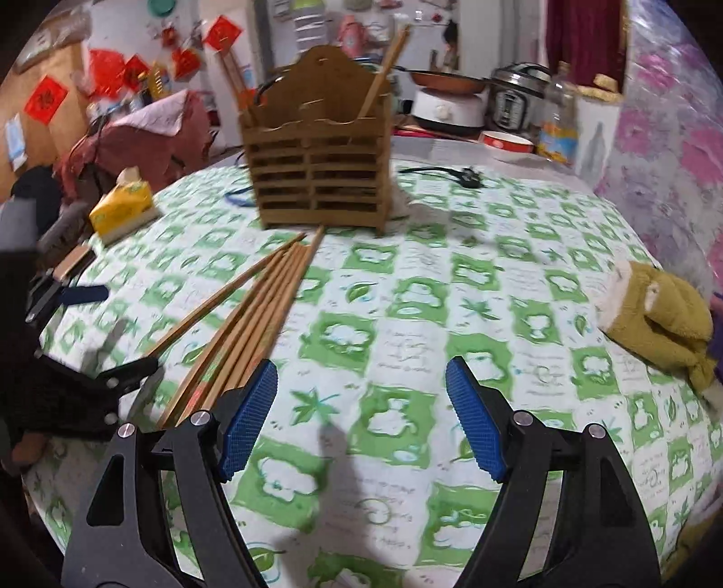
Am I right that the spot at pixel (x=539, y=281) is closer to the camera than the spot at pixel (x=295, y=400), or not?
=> no
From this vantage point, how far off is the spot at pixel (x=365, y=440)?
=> around 12.6 centimetres
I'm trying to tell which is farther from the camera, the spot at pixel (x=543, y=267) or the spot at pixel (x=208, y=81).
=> the spot at pixel (x=208, y=81)
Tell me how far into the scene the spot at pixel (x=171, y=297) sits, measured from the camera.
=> around 21.4 centimetres
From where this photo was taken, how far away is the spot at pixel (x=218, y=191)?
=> around 41.2 centimetres
